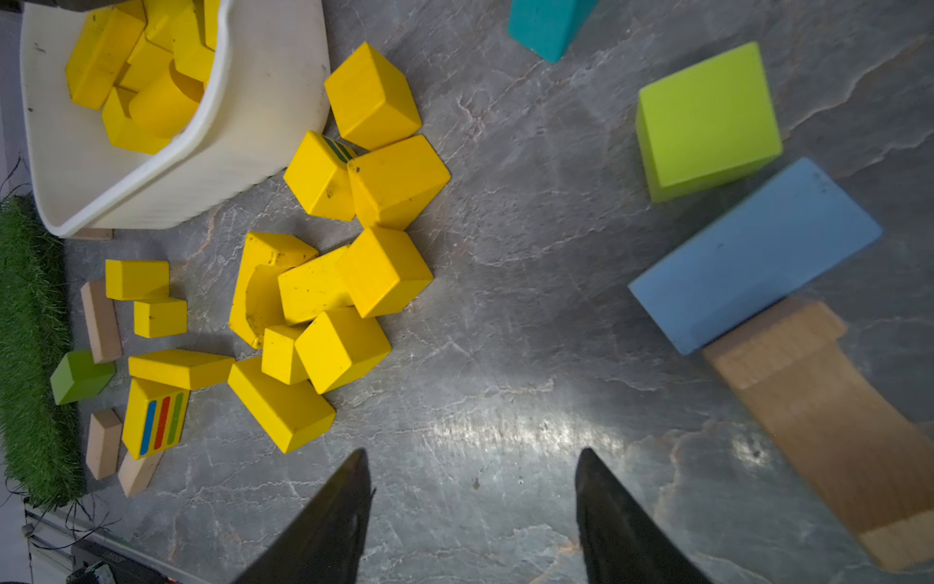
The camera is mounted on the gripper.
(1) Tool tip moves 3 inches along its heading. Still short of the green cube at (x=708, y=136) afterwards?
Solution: no
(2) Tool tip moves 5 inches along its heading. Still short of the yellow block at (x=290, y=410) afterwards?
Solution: no
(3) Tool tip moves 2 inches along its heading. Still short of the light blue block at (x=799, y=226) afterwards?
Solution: no
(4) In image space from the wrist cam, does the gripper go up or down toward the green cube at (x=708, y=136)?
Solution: up
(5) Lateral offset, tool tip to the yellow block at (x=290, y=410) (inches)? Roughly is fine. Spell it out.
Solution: four inches left
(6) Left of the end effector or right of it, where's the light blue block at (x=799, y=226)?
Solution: right
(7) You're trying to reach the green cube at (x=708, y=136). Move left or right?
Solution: right
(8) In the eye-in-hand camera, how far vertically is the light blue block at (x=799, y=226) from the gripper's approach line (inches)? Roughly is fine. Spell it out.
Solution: two inches up
